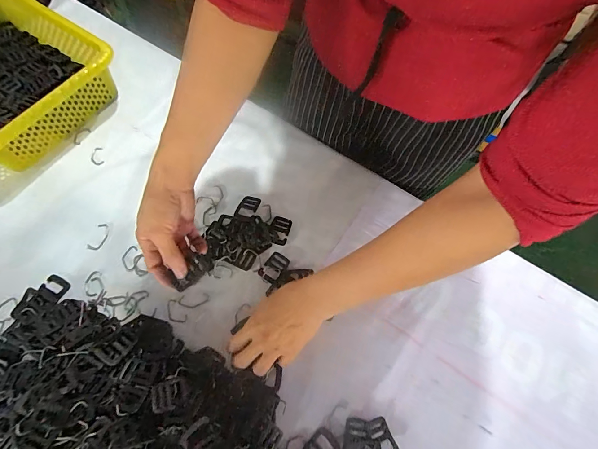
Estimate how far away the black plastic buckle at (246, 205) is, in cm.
50.4
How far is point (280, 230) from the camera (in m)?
0.490
